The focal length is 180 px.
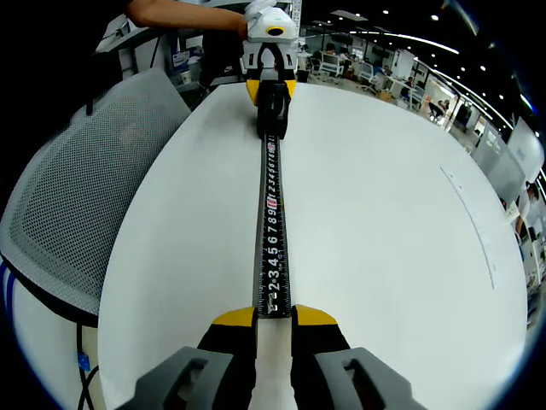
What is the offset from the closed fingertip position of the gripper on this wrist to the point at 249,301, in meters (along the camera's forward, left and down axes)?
(0.006, 0.025, 0.005)

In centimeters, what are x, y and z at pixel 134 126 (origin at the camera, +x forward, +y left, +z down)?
(21.1, 24.3, -15.7)

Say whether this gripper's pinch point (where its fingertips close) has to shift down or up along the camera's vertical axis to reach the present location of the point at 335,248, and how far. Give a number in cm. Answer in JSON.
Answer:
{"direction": "up", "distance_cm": 3.3}

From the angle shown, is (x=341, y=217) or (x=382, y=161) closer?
(x=341, y=217)

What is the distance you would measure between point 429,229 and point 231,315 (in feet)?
0.80

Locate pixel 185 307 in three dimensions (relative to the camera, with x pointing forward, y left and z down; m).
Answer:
(0.124, 0.075, 0.075)

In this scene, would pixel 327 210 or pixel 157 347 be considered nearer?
pixel 157 347

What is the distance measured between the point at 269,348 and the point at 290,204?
13.6 centimetres

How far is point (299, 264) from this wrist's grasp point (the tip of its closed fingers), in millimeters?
37

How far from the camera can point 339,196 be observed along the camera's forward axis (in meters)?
0.19

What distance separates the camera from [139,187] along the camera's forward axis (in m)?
0.20

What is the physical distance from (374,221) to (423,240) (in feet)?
0.25

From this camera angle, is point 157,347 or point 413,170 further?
point 413,170

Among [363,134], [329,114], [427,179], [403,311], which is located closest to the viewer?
[403,311]

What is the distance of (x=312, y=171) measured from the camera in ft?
0.70

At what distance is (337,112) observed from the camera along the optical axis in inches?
13.25

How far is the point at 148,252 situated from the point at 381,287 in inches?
9.04

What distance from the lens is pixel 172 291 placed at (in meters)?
0.13

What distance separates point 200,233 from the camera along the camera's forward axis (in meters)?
0.16

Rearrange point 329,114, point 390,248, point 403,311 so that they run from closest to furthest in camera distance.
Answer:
point 403,311
point 390,248
point 329,114

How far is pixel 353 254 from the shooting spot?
156 mm

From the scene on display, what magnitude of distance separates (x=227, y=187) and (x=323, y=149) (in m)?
0.15

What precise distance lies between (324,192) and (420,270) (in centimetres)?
14.3

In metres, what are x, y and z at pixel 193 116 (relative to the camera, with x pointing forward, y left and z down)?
(0.312, 0.174, -0.215)

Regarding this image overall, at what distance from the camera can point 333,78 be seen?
3369 mm

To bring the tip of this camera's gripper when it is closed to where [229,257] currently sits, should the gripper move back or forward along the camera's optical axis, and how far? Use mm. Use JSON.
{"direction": "forward", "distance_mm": 26}

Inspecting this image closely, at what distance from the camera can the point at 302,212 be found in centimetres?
18.0
